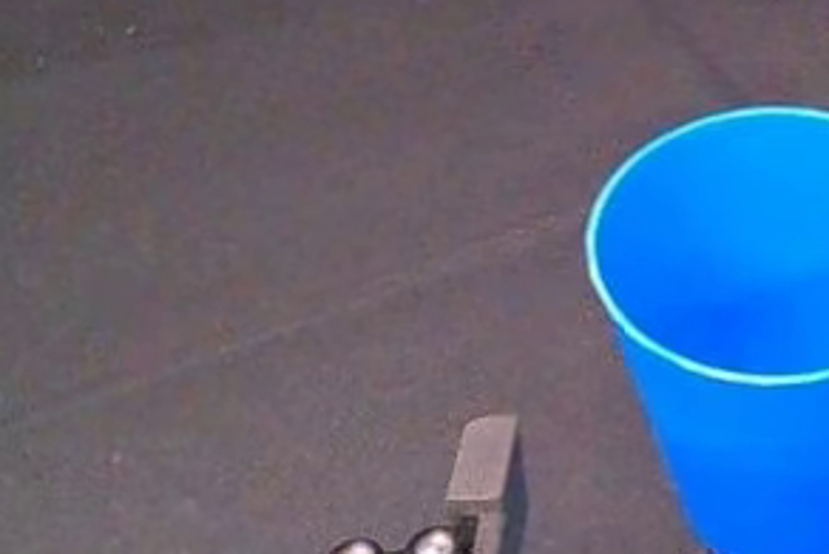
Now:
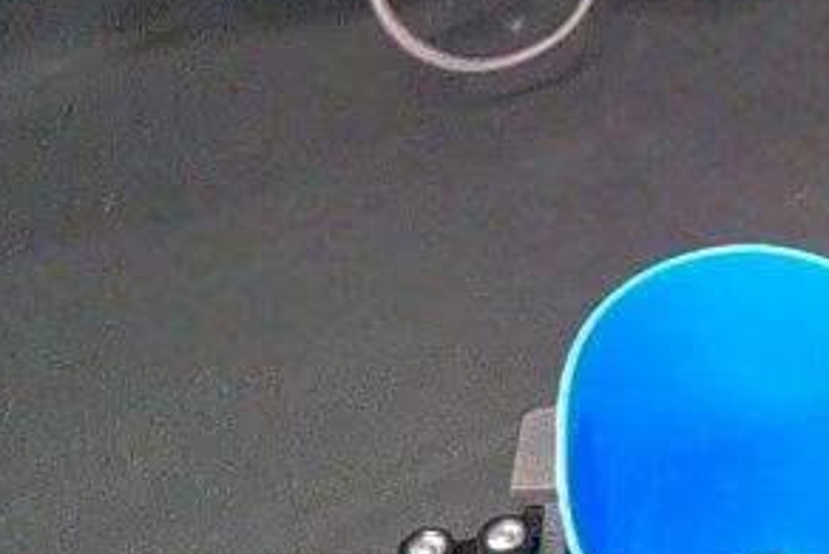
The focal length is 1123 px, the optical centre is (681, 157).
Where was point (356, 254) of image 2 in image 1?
[377, 75]
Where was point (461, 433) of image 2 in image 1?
[477, 230]
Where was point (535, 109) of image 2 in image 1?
out of view
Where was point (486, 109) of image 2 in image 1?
out of view
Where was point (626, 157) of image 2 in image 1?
out of view
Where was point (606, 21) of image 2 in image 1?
out of view
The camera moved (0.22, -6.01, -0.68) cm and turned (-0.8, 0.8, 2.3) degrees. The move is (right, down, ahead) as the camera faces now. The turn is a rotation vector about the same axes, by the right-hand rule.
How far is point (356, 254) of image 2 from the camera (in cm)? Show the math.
In image 1: (377, 75)
Lens distortion: small
With the camera's turn undone = (377, 75) rotated by (0.8, -0.8, -2.3) degrees = (356, 72)
Parallax in y = 72 − 254 = -182 px
Pixels from centre = 72 − 157 = -85 px
Depth = (focal length × move down − pixels from centre × move ahead) ÷ parallax = (1123 × (-6.01) − (-85) × (-0.68)) ÷ (-182) = (-6749.23 − 57.8) ÷ (-182) = -6807.03 ÷ (-182) = 37.4 cm
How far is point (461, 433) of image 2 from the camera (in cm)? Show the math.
In image 1: (477, 230)
Lens distortion: small
With the camera's turn undone = (477, 230) rotated by (0.8, -0.8, -2.3) degrees = (464, 223)
Parallax in y = 223 − 433 = -210 px
Pixels from centre = 223 − 157 = 66 px
Depth = (focal length × move down − pixels from centre × move ahead) ÷ parallax = (1123 × (-6.01) − 66 × (-0.68)) ÷ (-210) = (-6749.23 − (-44.88)) ÷ (-210) = -6704.35 ÷ (-210) = 31.9 cm
